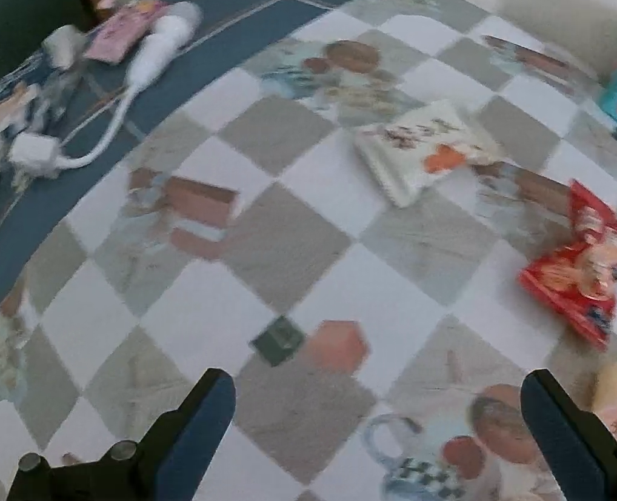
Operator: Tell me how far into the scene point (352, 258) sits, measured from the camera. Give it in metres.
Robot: 0.209
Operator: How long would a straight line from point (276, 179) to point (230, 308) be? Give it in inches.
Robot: 3.4
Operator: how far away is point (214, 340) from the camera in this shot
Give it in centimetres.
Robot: 19.6
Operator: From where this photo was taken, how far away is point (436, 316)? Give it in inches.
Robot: 7.5
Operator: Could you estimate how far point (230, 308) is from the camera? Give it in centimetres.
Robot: 20.3
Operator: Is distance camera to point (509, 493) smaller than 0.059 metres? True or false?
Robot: False
